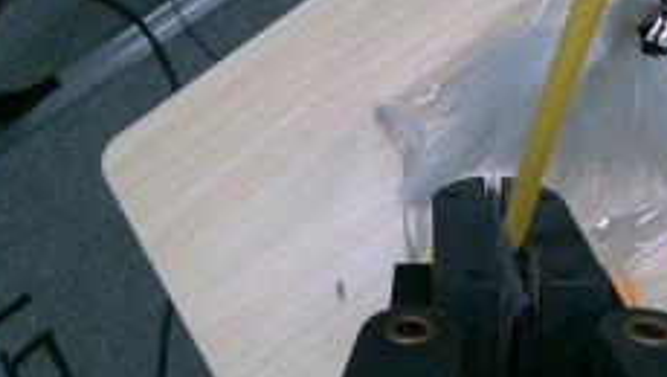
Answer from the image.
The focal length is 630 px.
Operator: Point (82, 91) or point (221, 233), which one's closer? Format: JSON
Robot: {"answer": "point (221, 233)"}
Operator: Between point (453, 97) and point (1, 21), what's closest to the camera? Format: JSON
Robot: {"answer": "point (453, 97)"}
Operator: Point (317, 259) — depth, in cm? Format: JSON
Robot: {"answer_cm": 48}
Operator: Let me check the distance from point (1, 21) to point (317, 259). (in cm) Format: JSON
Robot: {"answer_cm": 134}
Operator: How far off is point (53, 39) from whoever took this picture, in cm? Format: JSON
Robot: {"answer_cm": 147}
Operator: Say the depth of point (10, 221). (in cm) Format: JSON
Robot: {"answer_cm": 137}
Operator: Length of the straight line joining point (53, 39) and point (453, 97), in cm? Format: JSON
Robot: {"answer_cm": 124}
